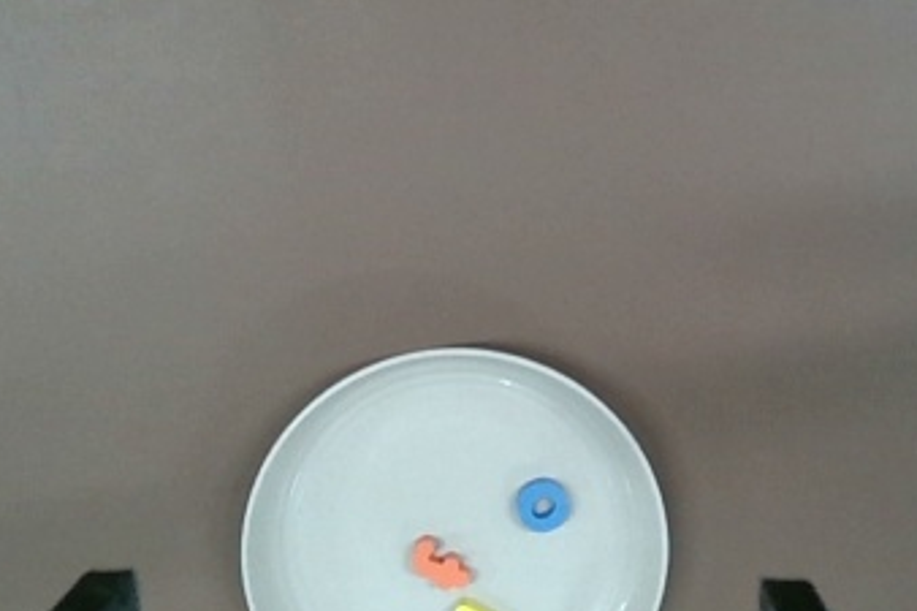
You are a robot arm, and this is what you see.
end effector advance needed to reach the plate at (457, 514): 0.331 m.
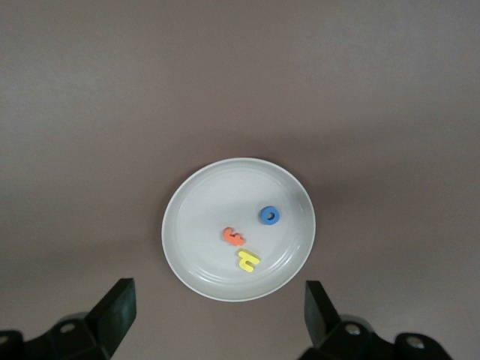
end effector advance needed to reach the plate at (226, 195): 0.216 m.
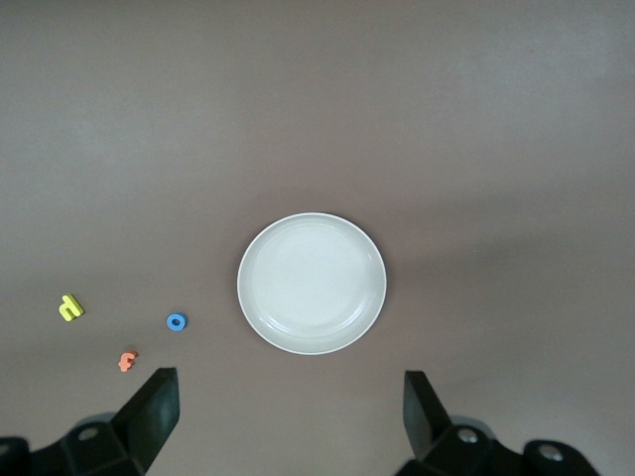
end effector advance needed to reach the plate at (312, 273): 0.364 m.
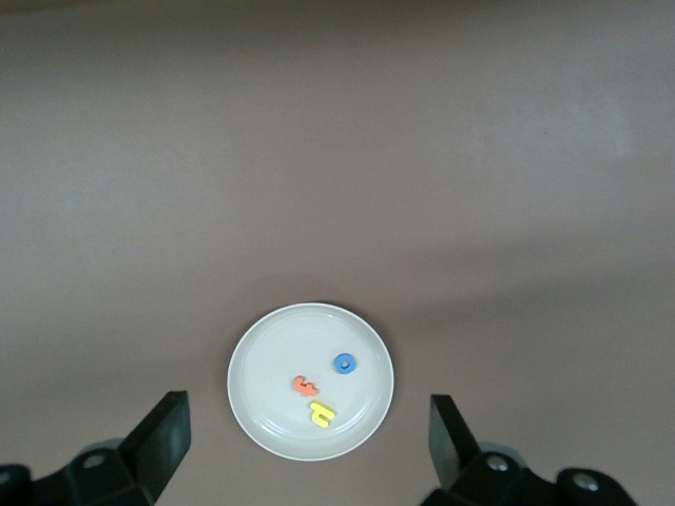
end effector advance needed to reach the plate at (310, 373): 0.330 m.
